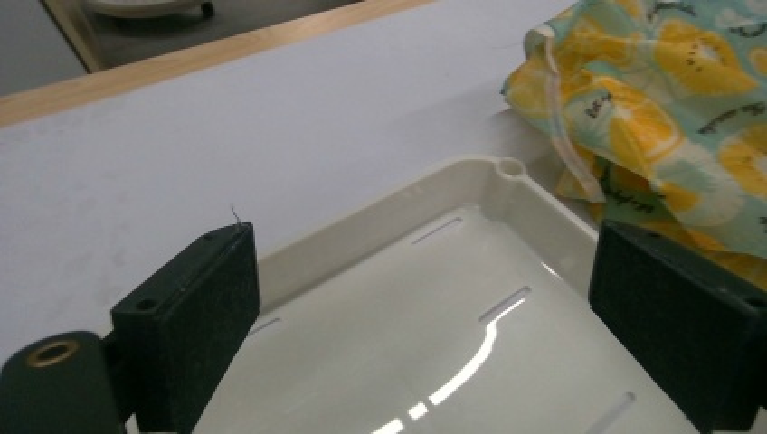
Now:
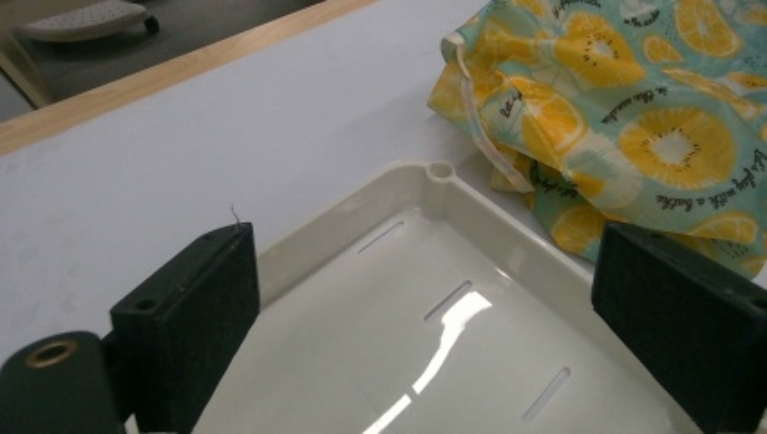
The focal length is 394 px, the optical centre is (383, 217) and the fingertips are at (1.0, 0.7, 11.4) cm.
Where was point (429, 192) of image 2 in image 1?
[494, 189]
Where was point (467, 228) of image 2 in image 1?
[531, 232]
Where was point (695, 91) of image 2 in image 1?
out of view
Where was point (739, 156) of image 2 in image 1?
out of view
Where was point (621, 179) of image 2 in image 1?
[719, 195]
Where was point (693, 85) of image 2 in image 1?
out of view
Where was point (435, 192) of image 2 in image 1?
[501, 190]
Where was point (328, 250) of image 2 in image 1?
[381, 238]
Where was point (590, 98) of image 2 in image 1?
[686, 106]
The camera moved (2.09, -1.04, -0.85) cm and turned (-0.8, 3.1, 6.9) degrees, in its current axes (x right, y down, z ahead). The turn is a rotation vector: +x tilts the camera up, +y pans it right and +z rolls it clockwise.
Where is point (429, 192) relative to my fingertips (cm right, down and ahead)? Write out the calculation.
Same point in image 1: (494, 189)
Lens distortion: small
Corrected for the turn = (494, 189) rotated by (0.8, -3.1, -6.9) degrees = (467, 172)
Disparity in x = 467 − 429 = 38 px
Pixels from centre = 467 − 383 = 84 px
Depth = (focal length × move right − pixels from centre × move ahead) / disparity = (394 × 2.09 − 84 × (-0.85)) / 38 = (823.46 − (-71.4)) / 38 = 894.86 / 38 = 23.5 cm
Right of the camera = (x − centre x) × depth / focal length = (429 − 383) × 23.5 / 394 = 2.7 cm
Down from the camera = (y − centre y) × depth / focal length = (192 − 217) × 23.5 / 394 = -1.5 cm
From the fingertips = (right, down, depth) − fingertips = (2.7, -1.5, 23.5) − (1.0, 0.7, 11.4) = (1.7, -2.2, 12.1) cm
Between the fingers? no
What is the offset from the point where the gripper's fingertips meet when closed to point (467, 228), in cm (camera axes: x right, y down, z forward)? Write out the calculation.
Same point in image 1: (531, 232)
Lens distortion: small
Corrected for the turn = (531, 232) rotated by (0.8, -3.1, -6.9) degrees = (508, 210)
Disparity in x = 508 − 467 = 41 px
Pixels from centre = 508 − 383 = 125 px
Depth = (focal length × move right − pixels from centre × move ahead) / disparity = (394 × 2.09 − 125 × (-0.85)) / 41 = (823.46 − (-106.25)) / 41 = 929.71 / 41 = 22.7 cm
Right of the camera = (x − centre x) × depth / focal length = (467 − 383) × 22.7 / 394 = 4.8 cm
Down from the camera = (y − centre y) × depth / focal length = (228 − 217) × 22.7 / 394 = 0.6 cm
From the fingertips = (right, down, depth) − fingertips = (4.8, 0.6, 22.7) − (1.0, 0.7, 11.4) = (3.8, -0.1, 11.3) cm
Between the fingers? no
